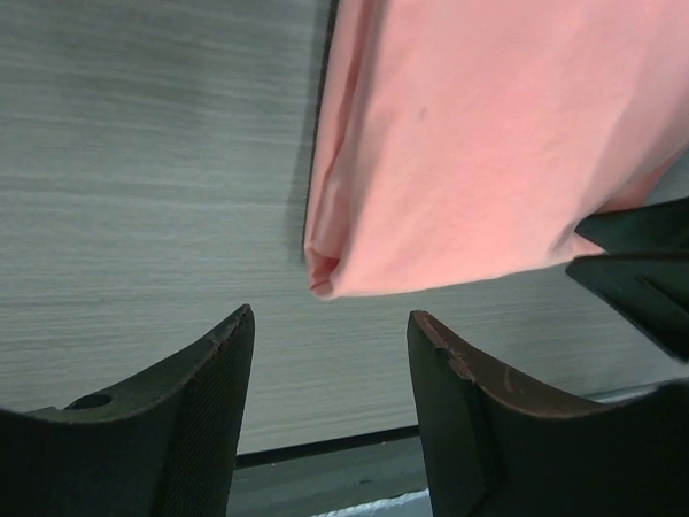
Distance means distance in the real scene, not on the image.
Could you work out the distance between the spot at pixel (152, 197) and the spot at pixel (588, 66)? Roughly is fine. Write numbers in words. nine inches
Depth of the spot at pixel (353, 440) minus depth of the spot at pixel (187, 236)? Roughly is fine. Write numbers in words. seven inches
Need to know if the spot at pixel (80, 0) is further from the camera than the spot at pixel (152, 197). no
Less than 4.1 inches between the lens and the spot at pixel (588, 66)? no
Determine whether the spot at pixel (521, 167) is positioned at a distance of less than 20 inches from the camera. yes
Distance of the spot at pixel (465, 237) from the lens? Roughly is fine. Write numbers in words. ten inches
